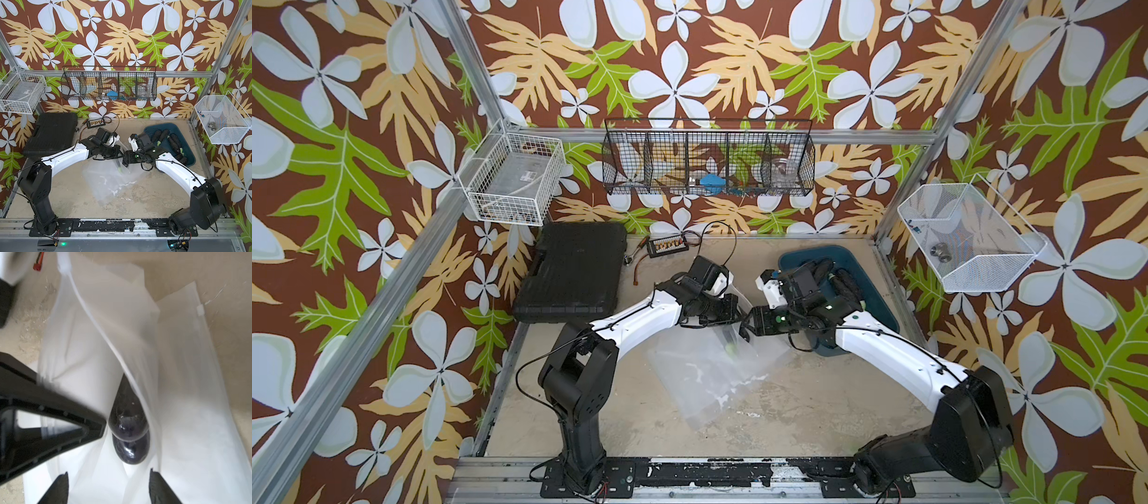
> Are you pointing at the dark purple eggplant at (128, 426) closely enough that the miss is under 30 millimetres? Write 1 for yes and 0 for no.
1
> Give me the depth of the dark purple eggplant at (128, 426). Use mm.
125 millimetres
